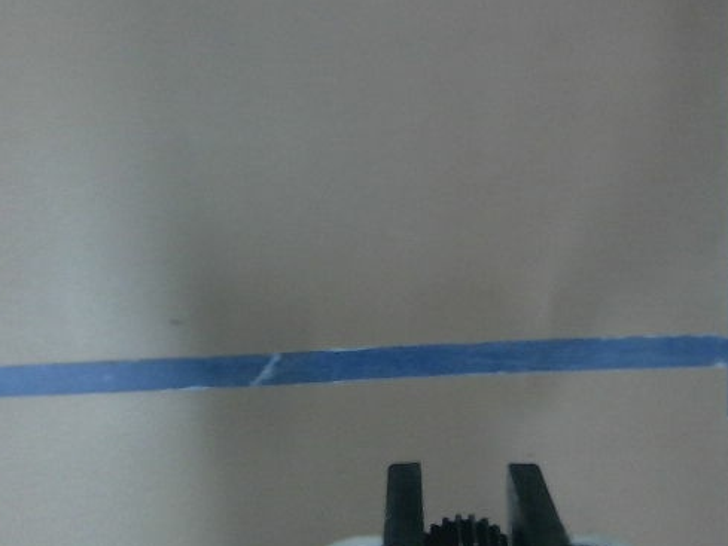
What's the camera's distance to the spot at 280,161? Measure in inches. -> About 7.6 inches from the camera.
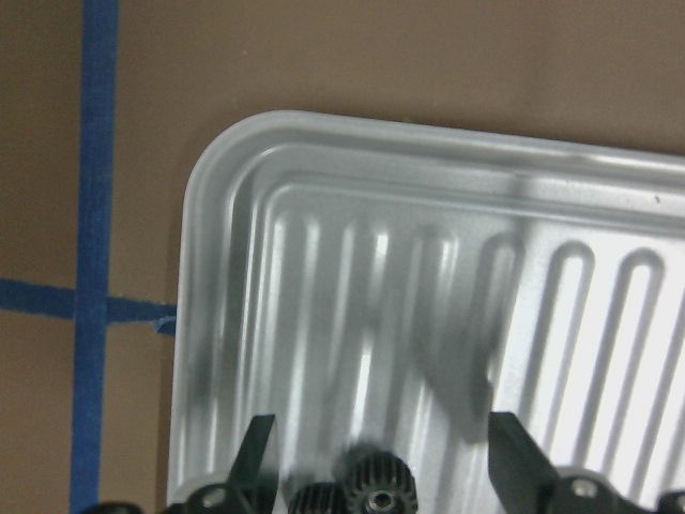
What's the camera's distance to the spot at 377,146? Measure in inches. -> About 5.5 inches from the camera.
